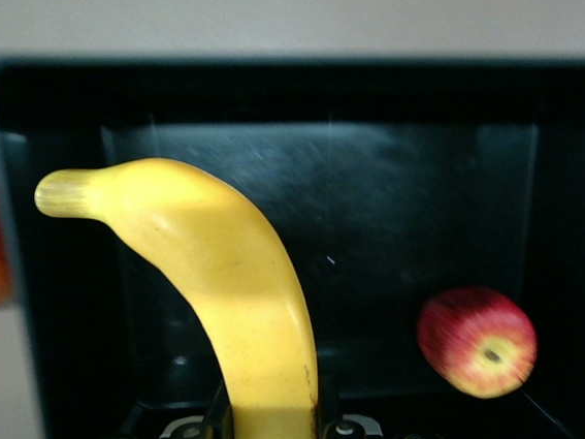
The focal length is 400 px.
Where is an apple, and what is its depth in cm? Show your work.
Pixel: (474, 336)
Endpoints: (442, 375), (514, 302)
Size in pixels = sqrt((514 - 442)^2 + (375 - 302)^2) = 103 px
True size ≈ 6.5 cm
Distance = focal length * true size / size in pixels = 400 * 6.5 / 103 = 25.2 cm
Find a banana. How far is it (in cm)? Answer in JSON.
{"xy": [183, 218], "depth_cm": 12.2}
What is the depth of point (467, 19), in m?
0.27
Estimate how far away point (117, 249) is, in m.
0.28
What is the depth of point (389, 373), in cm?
31.9
